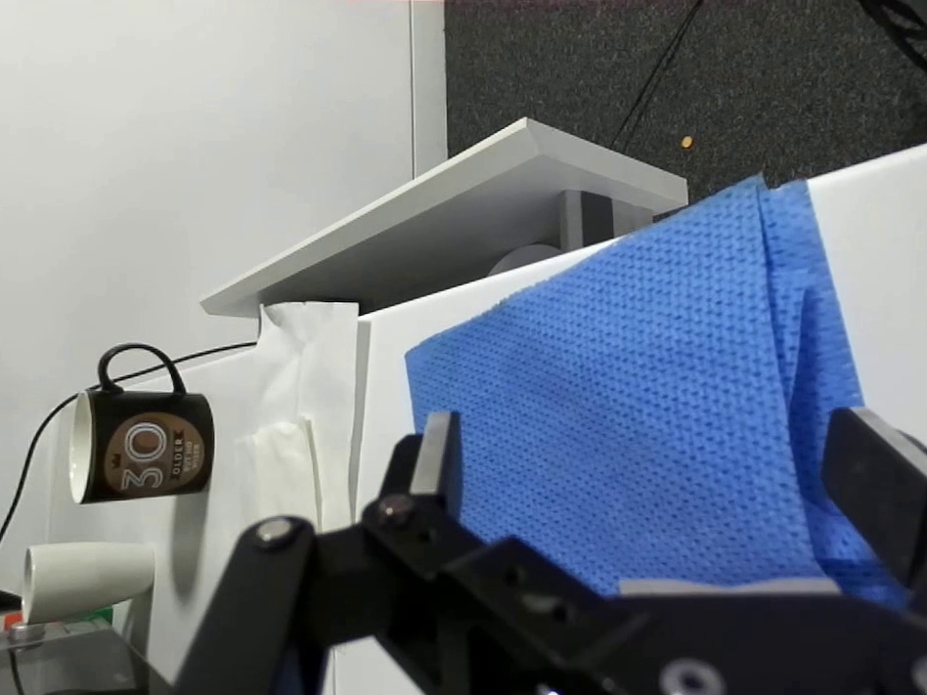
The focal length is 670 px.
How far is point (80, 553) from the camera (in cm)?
62.8
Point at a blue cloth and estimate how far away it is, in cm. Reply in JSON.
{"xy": [646, 382], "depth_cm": 20.8}
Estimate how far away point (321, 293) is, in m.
0.718
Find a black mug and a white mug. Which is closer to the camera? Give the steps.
Black mug: pixel (142, 431), depth ≈ 52.0 cm
White mug: pixel (81, 575), depth ≈ 61.7 cm
Depths: 52.0 < 61.7
Closer to the camera: black mug
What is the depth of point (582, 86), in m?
1.521
